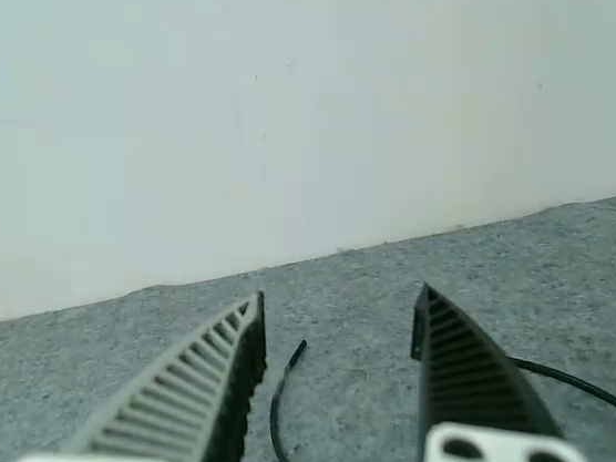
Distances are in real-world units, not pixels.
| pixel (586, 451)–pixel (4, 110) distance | 46.2 cm |
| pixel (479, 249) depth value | 45.1 cm |
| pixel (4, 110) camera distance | 40.4 cm |
